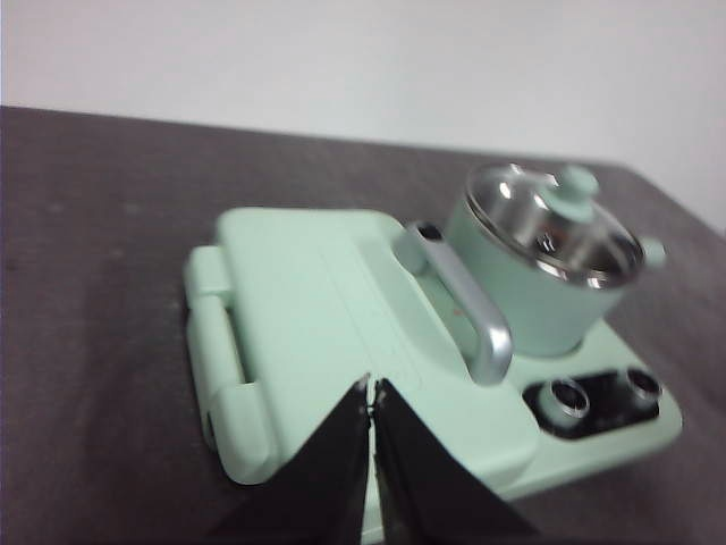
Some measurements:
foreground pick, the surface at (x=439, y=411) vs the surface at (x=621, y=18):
the surface at (x=439, y=411)
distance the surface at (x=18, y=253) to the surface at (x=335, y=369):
299 millimeters
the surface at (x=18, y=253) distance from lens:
424 millimeters
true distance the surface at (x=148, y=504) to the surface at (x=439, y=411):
182 millimeters
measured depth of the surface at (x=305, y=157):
698 millimeters
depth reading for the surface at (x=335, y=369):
313 millimeters
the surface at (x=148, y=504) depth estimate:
308 millimeters
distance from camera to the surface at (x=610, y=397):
412 millimeters
